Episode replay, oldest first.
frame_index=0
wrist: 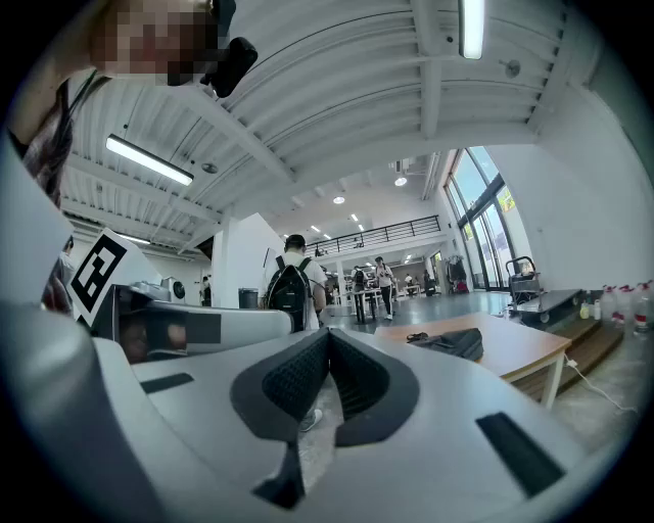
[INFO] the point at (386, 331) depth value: 126 centimeters
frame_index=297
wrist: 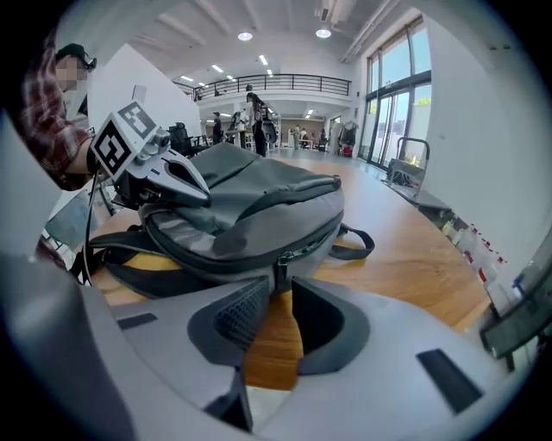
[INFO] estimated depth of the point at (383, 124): 293 centimeters
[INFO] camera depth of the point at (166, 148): 17 centimeters
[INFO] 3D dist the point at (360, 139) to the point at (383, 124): 149 centimeters
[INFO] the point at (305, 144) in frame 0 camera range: 169 centimeters
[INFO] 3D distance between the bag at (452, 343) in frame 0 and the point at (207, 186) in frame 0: 343 centimeters
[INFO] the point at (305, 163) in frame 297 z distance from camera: 82 centimeters
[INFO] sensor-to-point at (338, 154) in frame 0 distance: 188 centimeters
